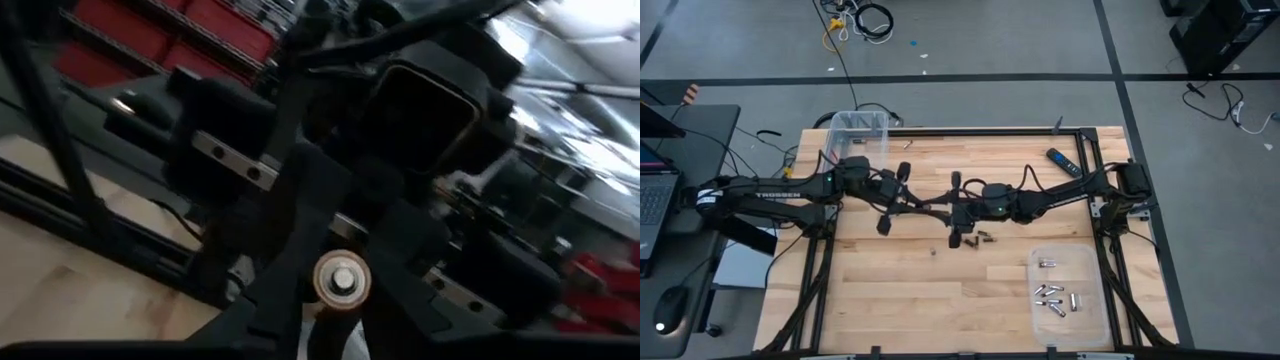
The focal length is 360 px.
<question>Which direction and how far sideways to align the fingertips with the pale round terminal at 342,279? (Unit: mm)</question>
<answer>Right 3 mm</answer>
